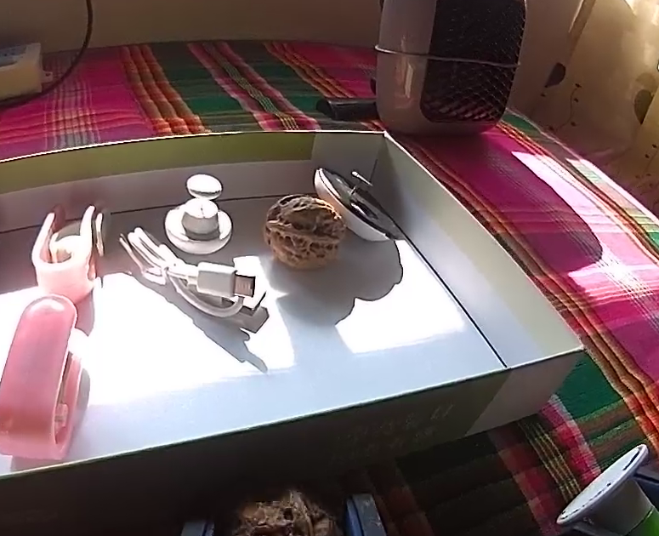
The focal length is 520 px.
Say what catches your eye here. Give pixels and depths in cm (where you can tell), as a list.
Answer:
- pink tape dispenser [38, 379]: 12.0 cm
- white USB cable [195, 282]
- cardboard tray [144, 490]: 10.6 cm
- small heater [451, 48]: 31.8 cm

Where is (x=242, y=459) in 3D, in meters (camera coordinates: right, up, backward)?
(-0.020, -0.044, -0.113)

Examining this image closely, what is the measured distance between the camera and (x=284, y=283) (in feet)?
0.665

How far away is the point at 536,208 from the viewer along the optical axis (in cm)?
31.6

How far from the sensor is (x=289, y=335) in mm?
181

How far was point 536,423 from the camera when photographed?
0.571ft

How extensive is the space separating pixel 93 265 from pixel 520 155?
0.333 m

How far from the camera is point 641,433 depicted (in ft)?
0.595

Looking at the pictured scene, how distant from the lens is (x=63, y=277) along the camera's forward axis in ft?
0.542

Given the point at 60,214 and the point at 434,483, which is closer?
the point at 434,483

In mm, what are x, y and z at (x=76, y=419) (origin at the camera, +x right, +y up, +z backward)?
(-75, -43, -137)

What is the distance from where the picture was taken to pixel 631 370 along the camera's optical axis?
0.694ft

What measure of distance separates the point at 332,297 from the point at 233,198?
0.241 ft

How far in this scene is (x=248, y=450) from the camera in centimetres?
11.2

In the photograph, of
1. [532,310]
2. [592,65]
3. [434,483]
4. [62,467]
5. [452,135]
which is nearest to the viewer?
[62,467]

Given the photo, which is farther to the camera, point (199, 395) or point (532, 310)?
point (532, 310)

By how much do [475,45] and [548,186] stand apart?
112mm

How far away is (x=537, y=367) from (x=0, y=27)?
1.675 feet
